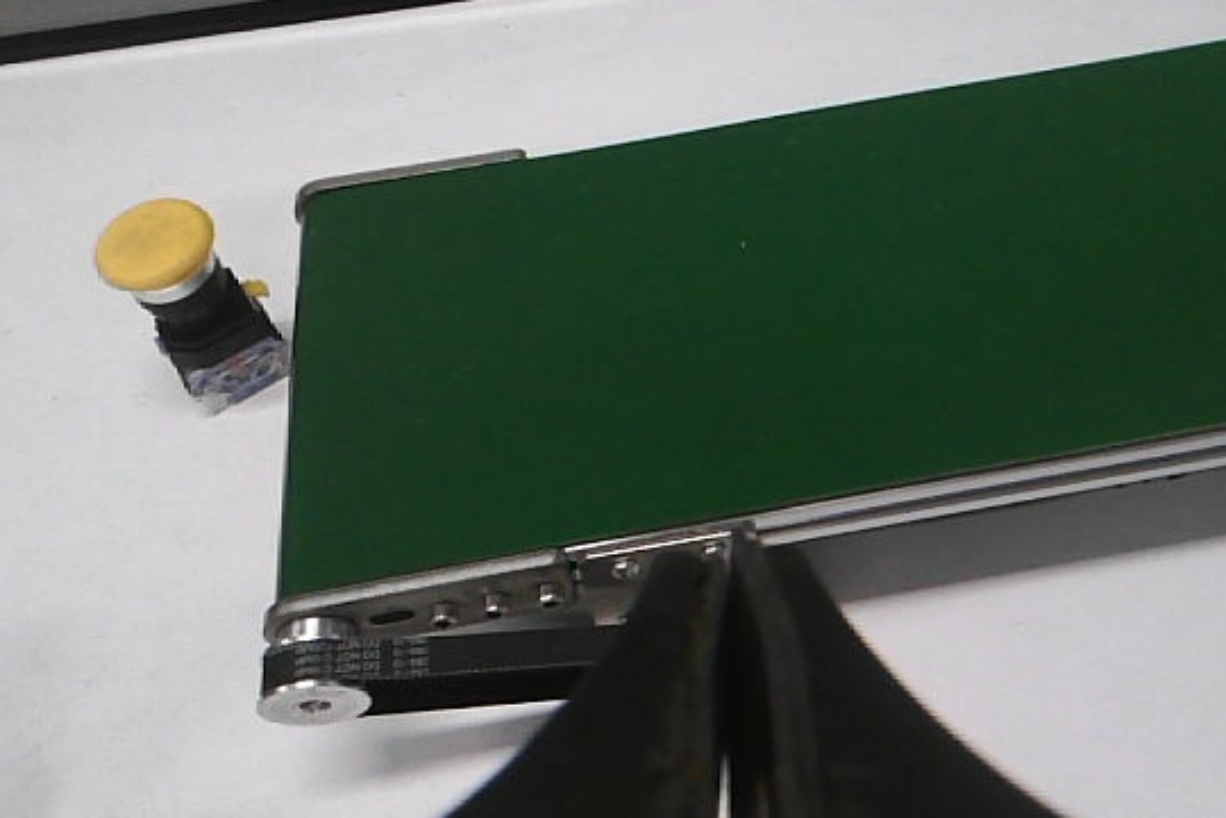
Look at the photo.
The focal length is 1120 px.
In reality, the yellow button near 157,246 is 3.7 centimeters wide.
